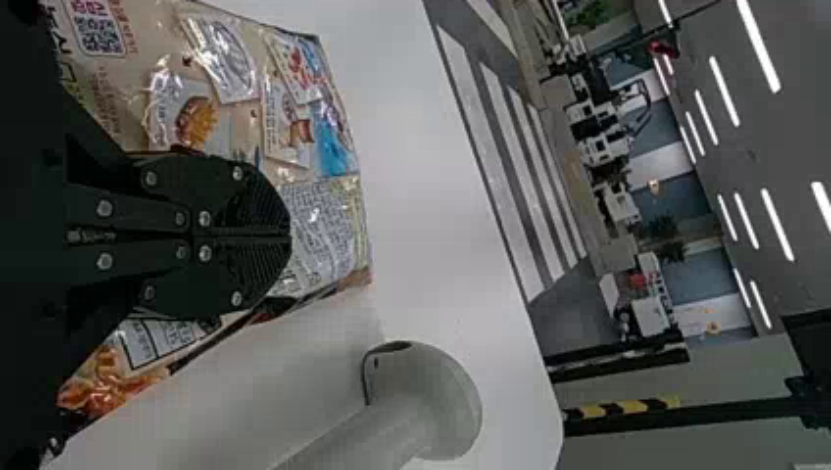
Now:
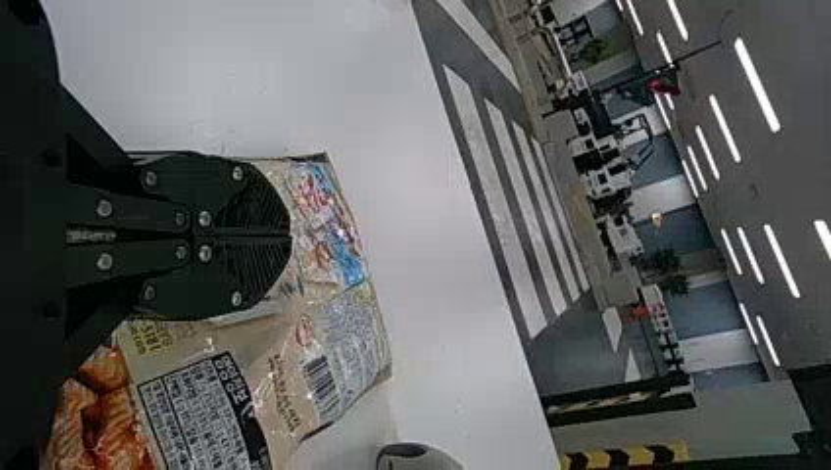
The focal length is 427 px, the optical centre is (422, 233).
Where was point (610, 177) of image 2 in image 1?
[608, 144]
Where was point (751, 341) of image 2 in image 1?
[744, 306]
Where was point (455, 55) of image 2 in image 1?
[452, 22]
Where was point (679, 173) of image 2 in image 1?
[677, 139]
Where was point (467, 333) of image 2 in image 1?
[460, 260]
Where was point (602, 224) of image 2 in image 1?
[600, 192]
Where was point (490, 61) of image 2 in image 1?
[487, 26]
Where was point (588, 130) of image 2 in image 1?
[586, 96]
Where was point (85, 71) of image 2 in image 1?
out of view
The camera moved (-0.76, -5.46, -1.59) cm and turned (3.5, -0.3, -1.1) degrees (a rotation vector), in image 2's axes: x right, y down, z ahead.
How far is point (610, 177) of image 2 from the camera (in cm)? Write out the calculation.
Same point in image 1: (608, 144)
Lens distortion: small
Without the rotation = (608, 144) rotated by (-3.5, 0.3, 1.1) degrees = (610, 174)
Disparity in y = 174 - 177 = -3 px, too small to triangulate
Estimated depth ≈ 886.2 cm
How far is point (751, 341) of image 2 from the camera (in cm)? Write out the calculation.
Same point in image 1: (744, 306)
Lens distortion: small
Without the rotation = (744, 306) rotated by (-3.5, 0.3, 1.1) degrees = (750, 340)
Disparity in x = 750 - 751 = -1 px, too small to triangulate
Estimated depth ≈ 1235.3 cm
